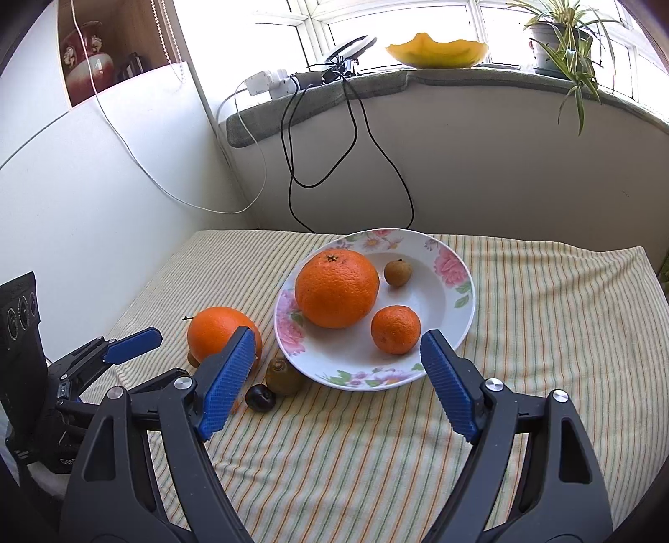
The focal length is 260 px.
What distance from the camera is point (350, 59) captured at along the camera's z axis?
1.743 feet

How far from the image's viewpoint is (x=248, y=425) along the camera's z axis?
0.179m

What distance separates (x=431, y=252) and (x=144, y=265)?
50.7 centimetres

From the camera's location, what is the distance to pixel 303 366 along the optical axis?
0.182 m

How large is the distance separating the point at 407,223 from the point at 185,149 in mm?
517

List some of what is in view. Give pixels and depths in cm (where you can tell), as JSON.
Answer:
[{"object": "potted plant", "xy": [557, 42]}, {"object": "mandarin", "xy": [394, 329], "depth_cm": 18.0}, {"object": "flowered plate", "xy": [367, 382], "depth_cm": 16.2}, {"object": "small brown fruit", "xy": [398, 272], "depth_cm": 23.7}, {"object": "yellow bowl", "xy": [437, 50]}, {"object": "window sill", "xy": [376, 86]}]

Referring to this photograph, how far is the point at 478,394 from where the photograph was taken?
0.064 m

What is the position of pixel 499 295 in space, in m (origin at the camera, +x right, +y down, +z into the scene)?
(0.157, 0.030, 0.210)

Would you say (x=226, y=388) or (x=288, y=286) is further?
(x=288, y=286)

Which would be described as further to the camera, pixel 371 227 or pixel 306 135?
pixel 371 227

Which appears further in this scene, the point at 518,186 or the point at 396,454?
the point at 518,186

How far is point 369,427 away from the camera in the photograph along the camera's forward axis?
16.1 centimetres

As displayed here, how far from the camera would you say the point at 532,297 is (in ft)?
0.627

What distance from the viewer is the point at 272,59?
712 mm

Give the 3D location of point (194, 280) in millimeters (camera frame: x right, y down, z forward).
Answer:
(-225, 26, 367)

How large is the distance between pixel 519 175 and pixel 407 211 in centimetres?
23.9

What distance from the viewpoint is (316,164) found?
49.2 centimetres

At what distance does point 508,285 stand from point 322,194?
42.0 centimetres
